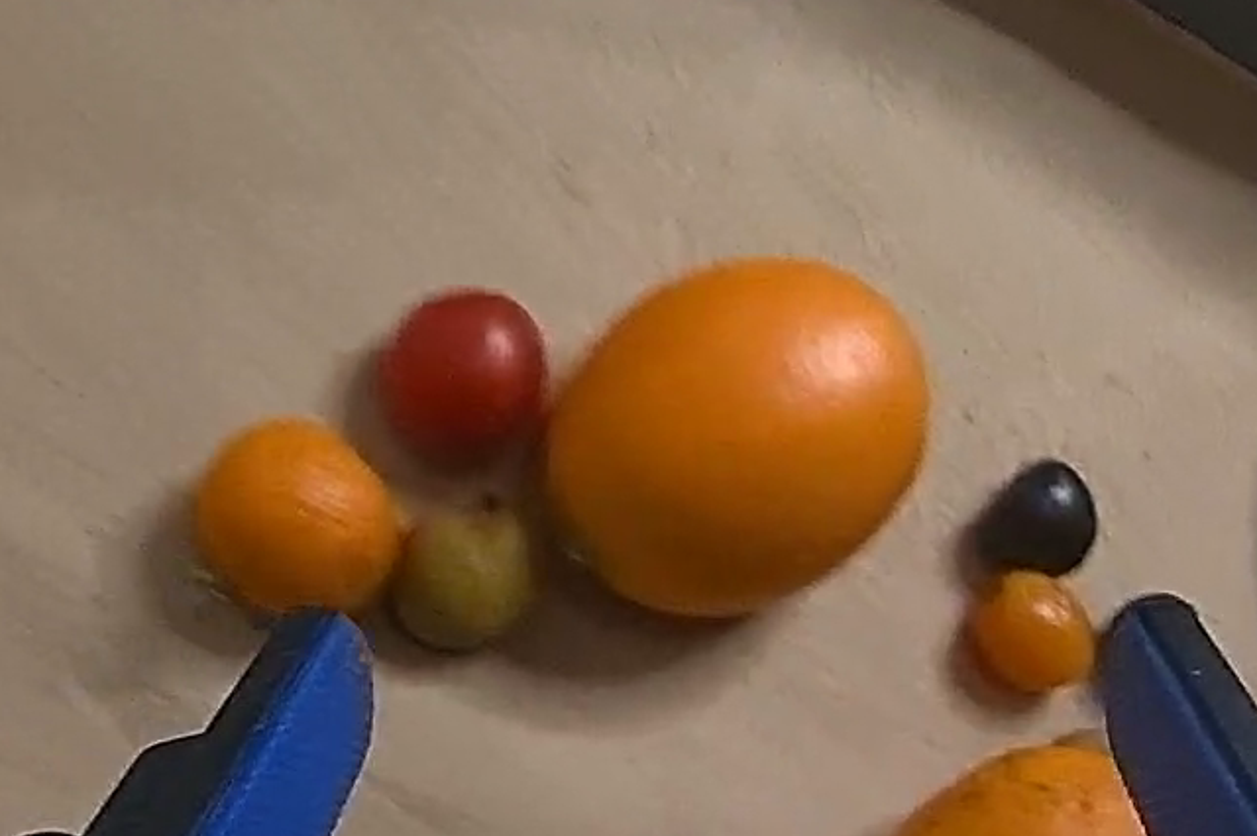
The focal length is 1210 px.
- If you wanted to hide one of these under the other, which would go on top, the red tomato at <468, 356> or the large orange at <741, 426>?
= the large orange
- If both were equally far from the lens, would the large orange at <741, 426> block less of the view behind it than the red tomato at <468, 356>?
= no
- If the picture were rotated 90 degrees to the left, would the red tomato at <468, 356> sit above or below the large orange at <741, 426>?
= below
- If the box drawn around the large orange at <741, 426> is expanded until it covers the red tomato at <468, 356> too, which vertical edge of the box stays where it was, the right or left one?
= right
